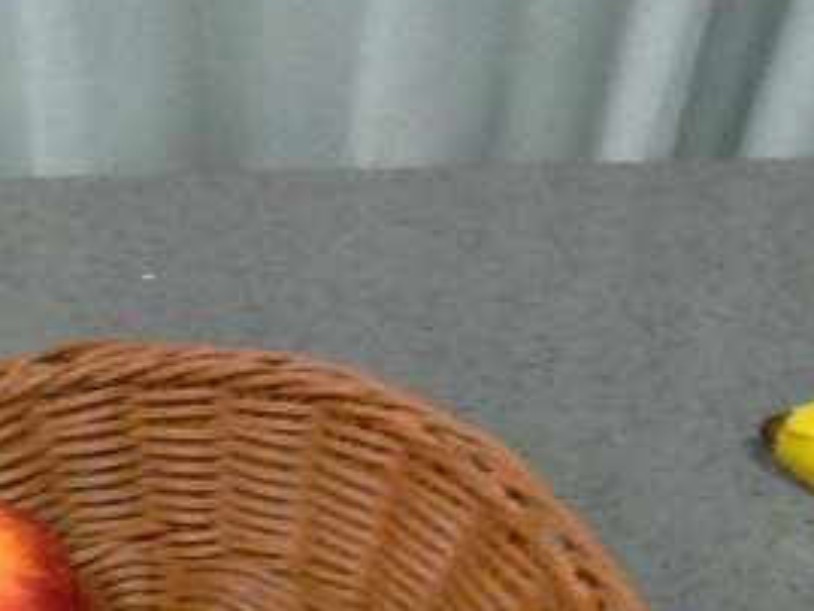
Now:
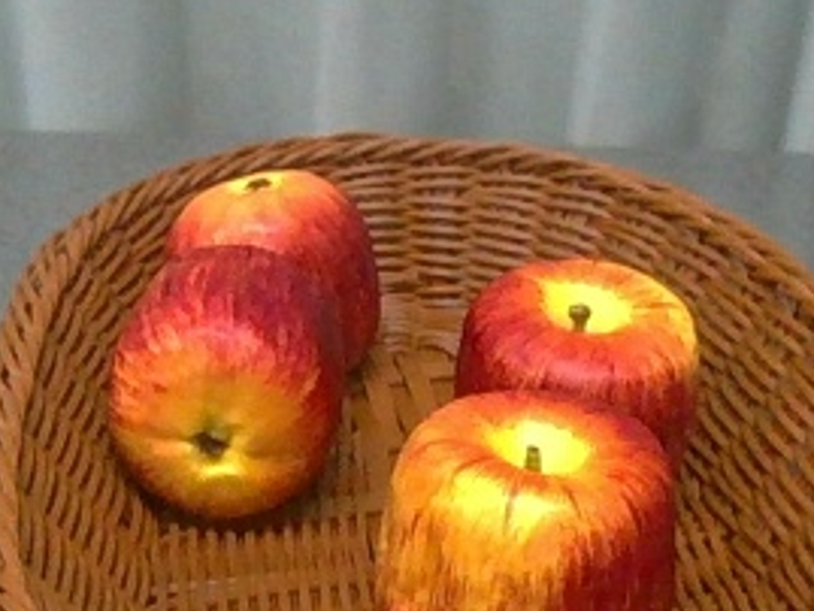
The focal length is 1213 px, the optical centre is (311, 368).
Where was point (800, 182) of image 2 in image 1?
[619, 210]
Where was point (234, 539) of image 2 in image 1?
out of view
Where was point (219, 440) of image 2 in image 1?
out of view
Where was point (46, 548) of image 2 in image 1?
out of view
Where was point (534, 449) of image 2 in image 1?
out of view
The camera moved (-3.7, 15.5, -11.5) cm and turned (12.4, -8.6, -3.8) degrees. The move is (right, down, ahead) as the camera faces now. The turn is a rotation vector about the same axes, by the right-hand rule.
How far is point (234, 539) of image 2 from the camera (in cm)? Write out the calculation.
In image 1: out of view, so can't triangulate
Estimated depth ≈ 33.6 cm
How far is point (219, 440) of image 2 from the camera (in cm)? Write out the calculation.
In image 1: out of view, so can't triangulate
Estimated depth ≈ 31.8 cm
